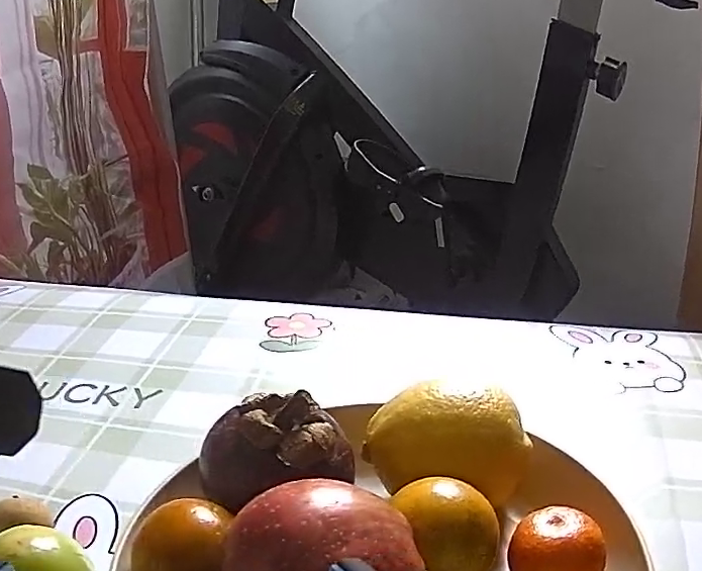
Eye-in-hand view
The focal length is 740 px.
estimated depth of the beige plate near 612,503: 0.275 meters
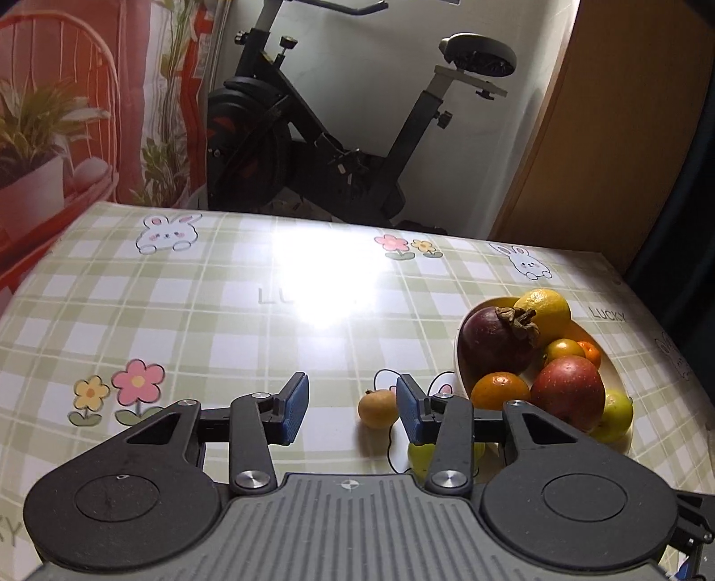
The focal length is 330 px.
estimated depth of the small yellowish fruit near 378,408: 0.199 meters
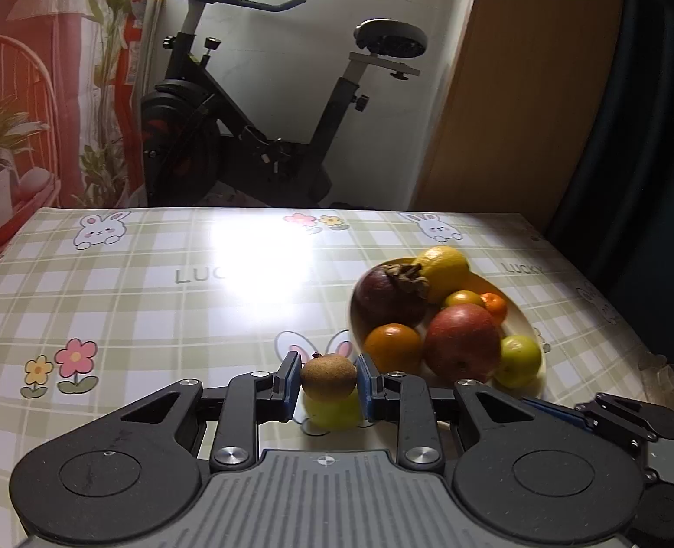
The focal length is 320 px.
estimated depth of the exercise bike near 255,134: 0.800 meters
